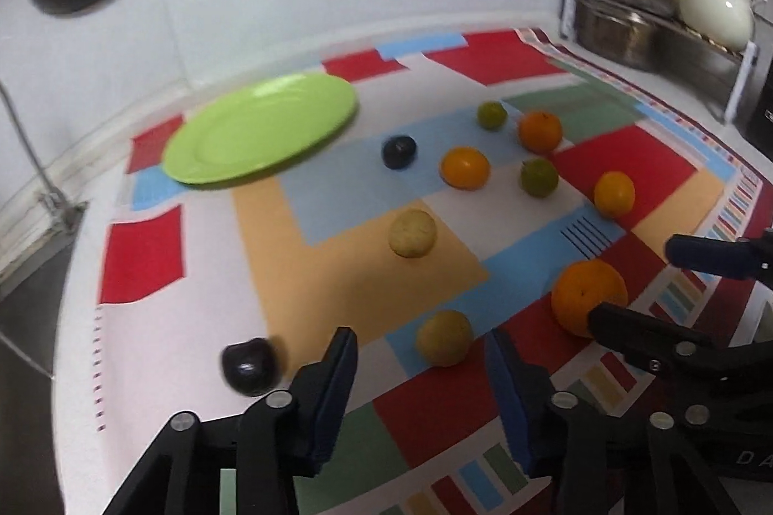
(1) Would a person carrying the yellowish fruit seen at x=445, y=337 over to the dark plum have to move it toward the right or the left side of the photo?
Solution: Left
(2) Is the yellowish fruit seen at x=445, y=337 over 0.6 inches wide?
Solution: Yes
